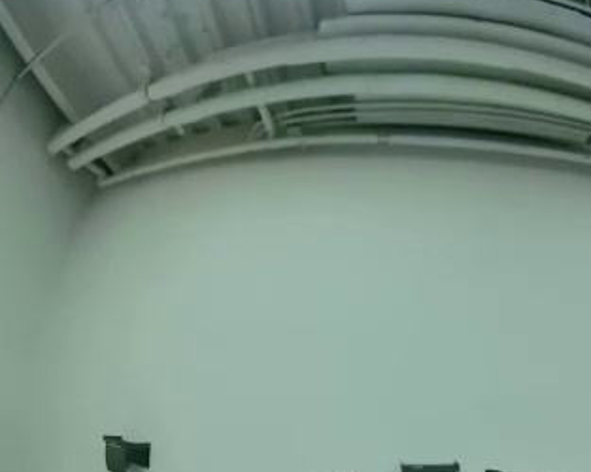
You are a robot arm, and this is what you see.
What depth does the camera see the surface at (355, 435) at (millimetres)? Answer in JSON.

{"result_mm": 729}

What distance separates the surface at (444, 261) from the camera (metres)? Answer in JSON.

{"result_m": 0.986}

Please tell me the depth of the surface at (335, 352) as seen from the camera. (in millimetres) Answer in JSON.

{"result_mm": 913}

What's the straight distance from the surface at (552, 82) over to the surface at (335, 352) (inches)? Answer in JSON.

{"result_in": 61.6}

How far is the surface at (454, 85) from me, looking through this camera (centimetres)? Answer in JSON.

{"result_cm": 111.6}

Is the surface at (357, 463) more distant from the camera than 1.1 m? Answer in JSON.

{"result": false}

